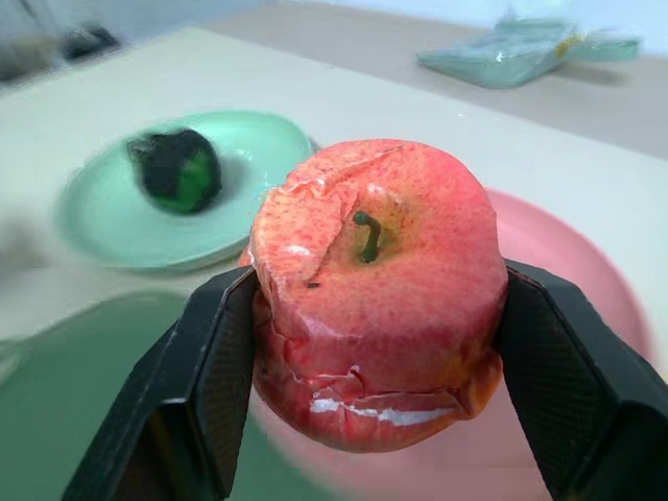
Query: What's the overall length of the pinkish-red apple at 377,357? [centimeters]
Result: 7 cm
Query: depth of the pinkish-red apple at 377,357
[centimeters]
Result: 7 cm
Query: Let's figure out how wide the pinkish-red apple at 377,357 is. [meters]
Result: 0.05 m
